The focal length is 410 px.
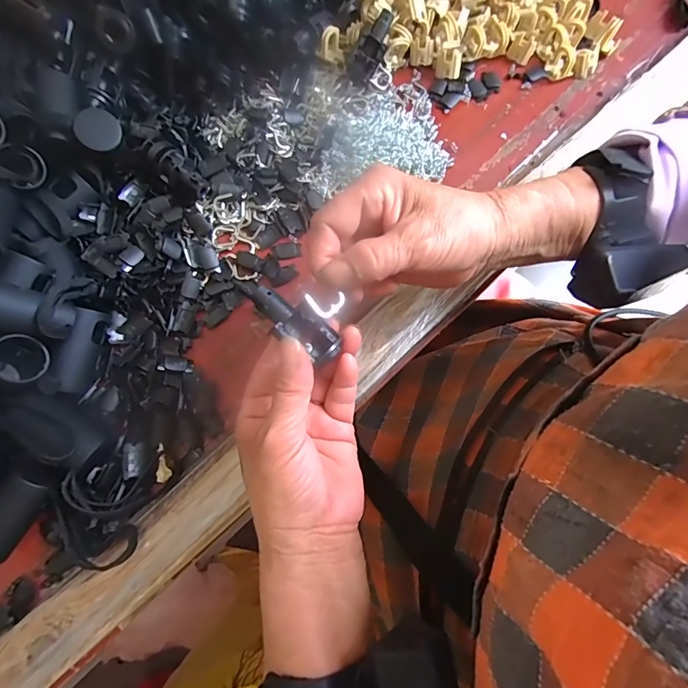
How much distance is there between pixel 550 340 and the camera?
1.058ft

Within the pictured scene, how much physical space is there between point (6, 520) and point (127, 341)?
0.135 m

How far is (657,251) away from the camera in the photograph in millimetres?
238

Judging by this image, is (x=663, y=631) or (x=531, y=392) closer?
(x=663, y=631)

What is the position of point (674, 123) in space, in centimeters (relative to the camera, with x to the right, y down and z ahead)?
(20.4, -13.6, 25.7)

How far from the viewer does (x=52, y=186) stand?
315 millimetres

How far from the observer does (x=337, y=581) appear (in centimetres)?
19.7

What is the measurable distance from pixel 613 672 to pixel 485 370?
23.0cm

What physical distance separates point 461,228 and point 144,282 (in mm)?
239

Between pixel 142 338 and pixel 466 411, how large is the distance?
249 mm

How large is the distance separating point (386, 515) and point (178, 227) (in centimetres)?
27.4

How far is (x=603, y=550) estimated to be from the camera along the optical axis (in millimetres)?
134

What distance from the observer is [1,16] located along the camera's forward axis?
309 millimetres

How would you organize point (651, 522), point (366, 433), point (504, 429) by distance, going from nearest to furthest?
1. point (651, 522)
2. point (504, 429)
3. point (366, 433)

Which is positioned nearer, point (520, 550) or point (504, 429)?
point (520, 550)

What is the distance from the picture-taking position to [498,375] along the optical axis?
1.004 ft

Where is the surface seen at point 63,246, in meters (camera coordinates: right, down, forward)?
(-0.218, -0.075, 0.322)

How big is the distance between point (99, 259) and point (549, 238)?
0.313 metres

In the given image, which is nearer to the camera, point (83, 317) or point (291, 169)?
point (83, 317)

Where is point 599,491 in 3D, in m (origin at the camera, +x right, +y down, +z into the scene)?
(0.092, 0.053, 0.150)

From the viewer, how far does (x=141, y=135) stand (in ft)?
1.094

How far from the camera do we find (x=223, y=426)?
30.5 centimetres

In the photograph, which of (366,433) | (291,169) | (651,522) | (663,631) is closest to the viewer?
(663,631)
